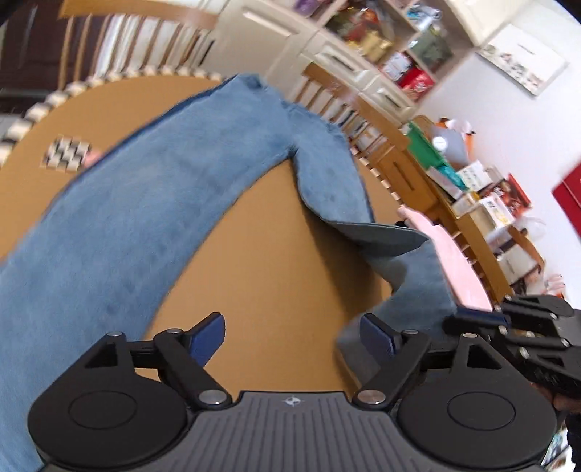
the round brown table at pixel (261, 269) distance from lens: 297mm
which farther point (289, 283) or point (119, 289): point (289, 283)
deeper object, point (96, 370) vs the checkered marker at pixel (67, 158): the checkered marker at pixel (67, 158)
depth of point (272, 336): 257mm
the round brown table at pixel (261, 269) / point (217, 374) distance: 128mm
d(the checkered marker at pixel (67, 158), point (119, 289)): 194mm
